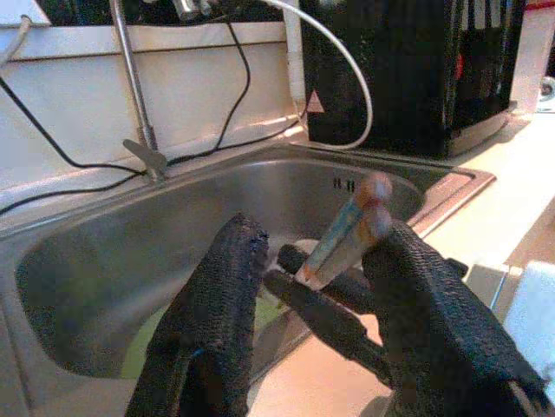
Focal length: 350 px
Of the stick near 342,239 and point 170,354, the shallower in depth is point 170,354.
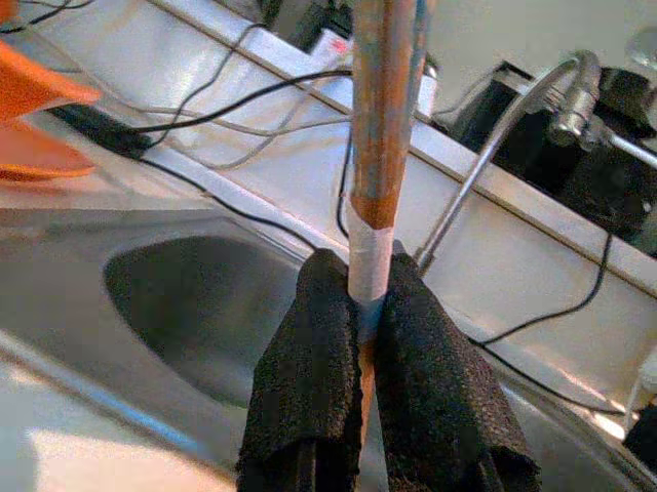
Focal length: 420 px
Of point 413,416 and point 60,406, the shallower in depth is point 413,416.
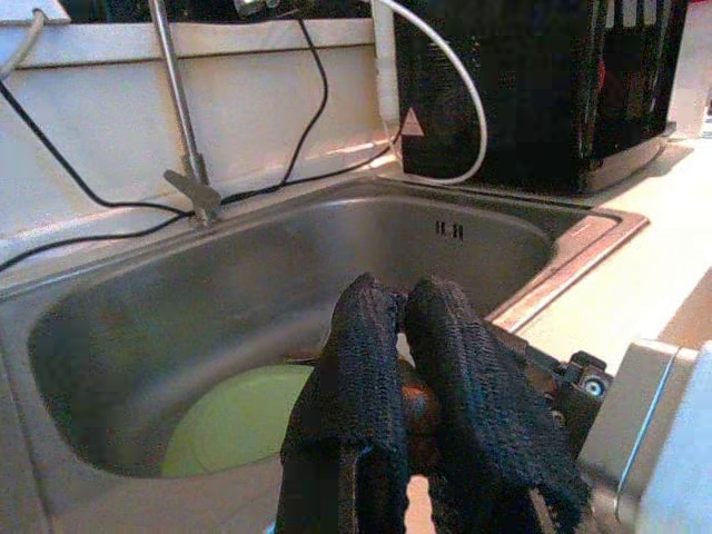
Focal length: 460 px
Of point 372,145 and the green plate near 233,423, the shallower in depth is the green plate near 233,423.
